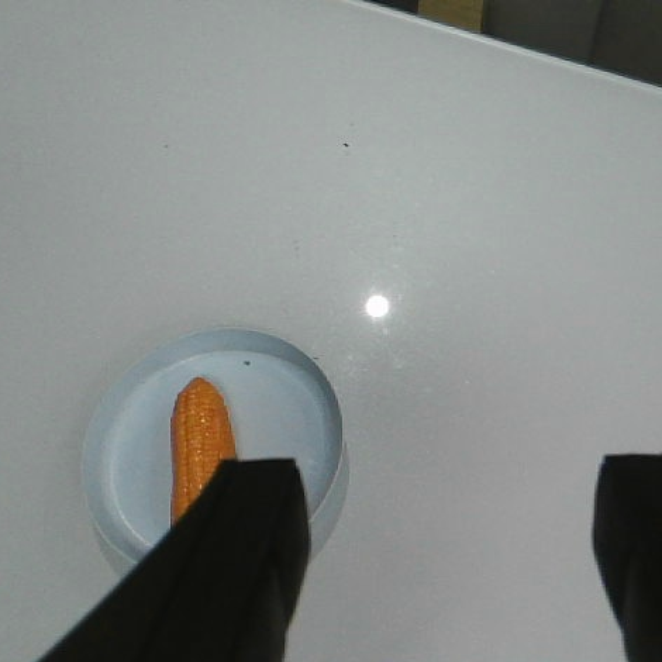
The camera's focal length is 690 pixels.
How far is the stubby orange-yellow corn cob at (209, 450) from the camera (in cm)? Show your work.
Actual size ≈ 4.1 cm
Endpoints: (172, 450), (234, 450)
Size in pixels = 234 − 172 = 62 px
Depth = focal length × actual size ÷ size in pixels = 690 × 4.1 ÷ 62 = 45.6 cm
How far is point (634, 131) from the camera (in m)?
0.667
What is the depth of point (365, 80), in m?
0.683
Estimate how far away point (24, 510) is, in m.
0.494
